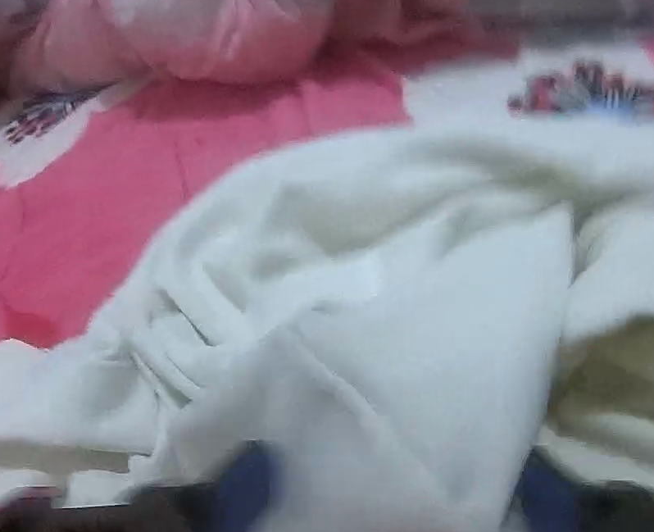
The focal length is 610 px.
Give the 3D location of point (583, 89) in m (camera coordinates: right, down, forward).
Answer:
(0.157, -0.113, 0.348)

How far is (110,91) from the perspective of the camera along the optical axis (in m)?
0.495

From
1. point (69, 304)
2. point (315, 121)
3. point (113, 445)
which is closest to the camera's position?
point (113, 445)

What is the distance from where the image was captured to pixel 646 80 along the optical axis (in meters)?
0.345

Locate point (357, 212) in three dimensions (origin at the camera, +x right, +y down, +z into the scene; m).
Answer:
(0.010, -0.018, 0.201)

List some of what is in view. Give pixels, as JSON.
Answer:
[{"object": "crumpled white cotton garment", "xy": [391, 315]}]

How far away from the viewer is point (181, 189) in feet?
1.186

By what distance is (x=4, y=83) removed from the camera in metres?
0.539

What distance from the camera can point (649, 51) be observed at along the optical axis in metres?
0.368

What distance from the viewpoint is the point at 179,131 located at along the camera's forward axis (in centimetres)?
40.9

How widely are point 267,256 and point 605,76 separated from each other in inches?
10.91

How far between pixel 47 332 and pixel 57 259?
5.8 cm

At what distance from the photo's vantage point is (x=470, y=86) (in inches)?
14.57

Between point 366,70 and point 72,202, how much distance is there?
0.711 feet

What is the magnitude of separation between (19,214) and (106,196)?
0.260 feet

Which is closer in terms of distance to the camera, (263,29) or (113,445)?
(113,445)

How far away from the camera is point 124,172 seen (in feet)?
1.295

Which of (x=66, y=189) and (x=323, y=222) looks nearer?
(x=323, y=222)
